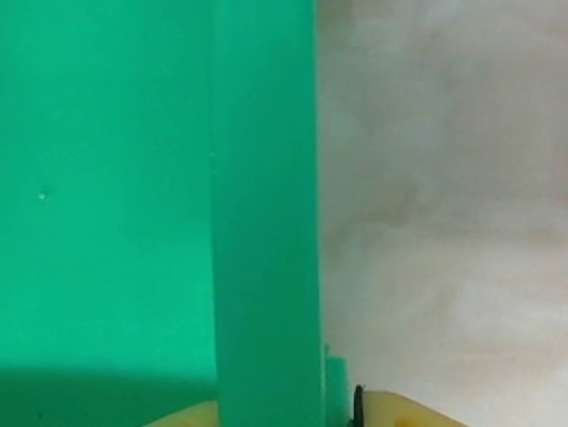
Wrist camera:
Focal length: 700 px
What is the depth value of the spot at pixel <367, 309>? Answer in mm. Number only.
145

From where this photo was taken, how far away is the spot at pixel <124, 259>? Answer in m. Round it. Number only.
0.15

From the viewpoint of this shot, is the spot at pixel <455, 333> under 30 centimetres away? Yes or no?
Yes

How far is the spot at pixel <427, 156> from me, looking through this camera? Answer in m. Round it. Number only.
0.14

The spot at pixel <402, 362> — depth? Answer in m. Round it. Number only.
0.15

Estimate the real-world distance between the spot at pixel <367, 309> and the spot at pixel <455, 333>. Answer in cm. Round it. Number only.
2

